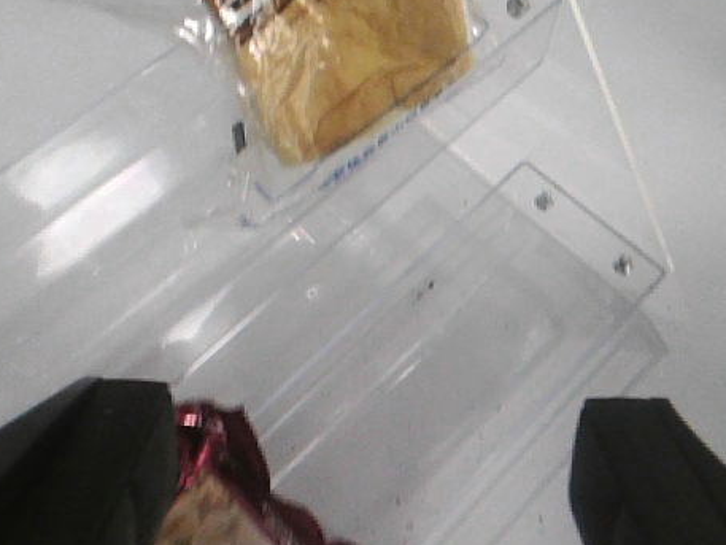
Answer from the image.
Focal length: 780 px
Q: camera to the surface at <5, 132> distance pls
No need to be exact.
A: Approximately 41 centimetres.
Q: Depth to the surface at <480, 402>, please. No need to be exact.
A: Approximately 34 centimetres.
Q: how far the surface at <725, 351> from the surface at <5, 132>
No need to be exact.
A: Approximately 36 centimetres.
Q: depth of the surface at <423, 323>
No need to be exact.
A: Approximately 35 centimetres.
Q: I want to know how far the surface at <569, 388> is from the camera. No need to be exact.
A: Approximately 34 centimetres.
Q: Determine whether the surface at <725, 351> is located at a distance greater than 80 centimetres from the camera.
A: No.
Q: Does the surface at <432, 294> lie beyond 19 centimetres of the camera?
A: Yes.
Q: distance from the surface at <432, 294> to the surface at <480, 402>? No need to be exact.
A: Approximately 5 centimetres.
